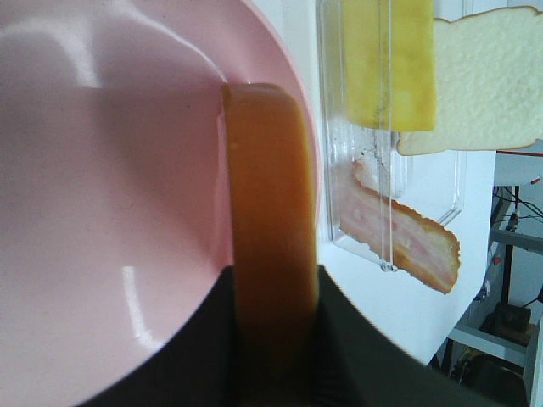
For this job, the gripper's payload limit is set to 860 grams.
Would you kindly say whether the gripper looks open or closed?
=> It appears to be closed.
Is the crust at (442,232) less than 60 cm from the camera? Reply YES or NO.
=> YES
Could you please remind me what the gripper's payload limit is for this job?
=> The gripper's payload limit is 860 grams.
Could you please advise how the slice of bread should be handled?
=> Please grip it gently by its edges so that it isn't squashed or torn.
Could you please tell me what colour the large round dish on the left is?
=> The large round dish is pale pink.
